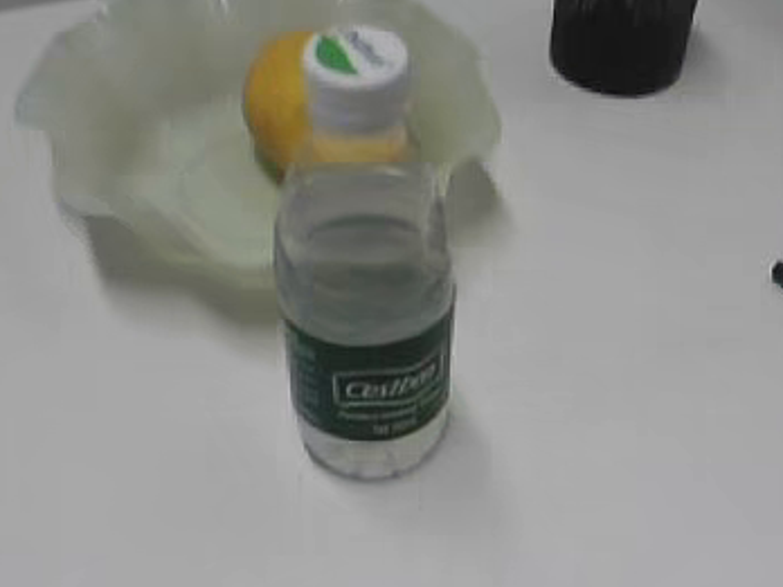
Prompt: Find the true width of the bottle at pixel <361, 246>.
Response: About 5.6 centimetres.

